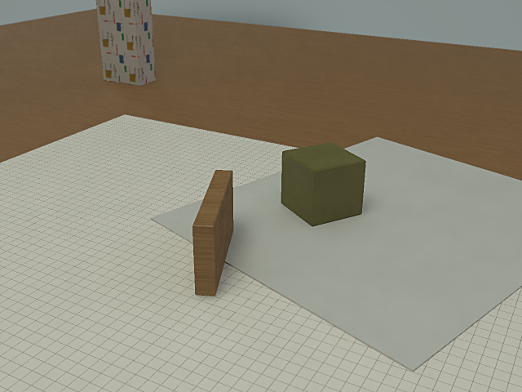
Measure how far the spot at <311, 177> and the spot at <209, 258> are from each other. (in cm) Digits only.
15
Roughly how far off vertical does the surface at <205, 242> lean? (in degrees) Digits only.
0
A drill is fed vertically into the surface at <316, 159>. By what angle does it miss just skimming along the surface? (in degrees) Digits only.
90
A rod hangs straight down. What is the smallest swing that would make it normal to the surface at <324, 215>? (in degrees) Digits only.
90
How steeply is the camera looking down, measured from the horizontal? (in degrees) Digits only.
24
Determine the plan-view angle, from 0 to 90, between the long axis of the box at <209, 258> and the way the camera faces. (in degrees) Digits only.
5
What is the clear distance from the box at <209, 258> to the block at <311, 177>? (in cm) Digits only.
7
